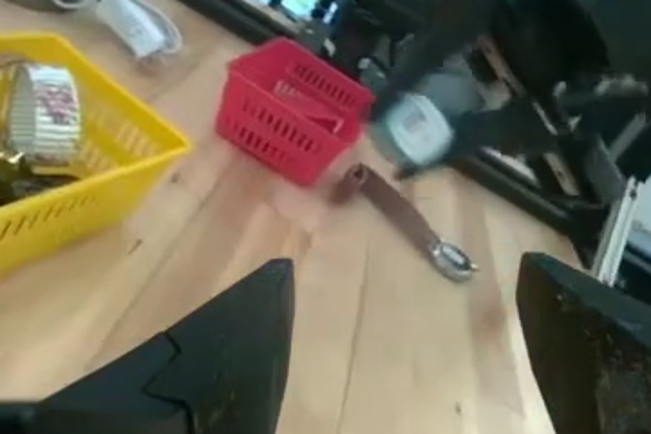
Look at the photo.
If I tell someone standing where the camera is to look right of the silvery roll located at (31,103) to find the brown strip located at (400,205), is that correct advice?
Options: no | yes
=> yes
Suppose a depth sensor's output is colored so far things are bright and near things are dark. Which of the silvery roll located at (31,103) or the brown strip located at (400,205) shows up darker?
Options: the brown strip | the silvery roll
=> the silvery roll
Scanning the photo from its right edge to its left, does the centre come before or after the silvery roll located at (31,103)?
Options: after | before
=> before
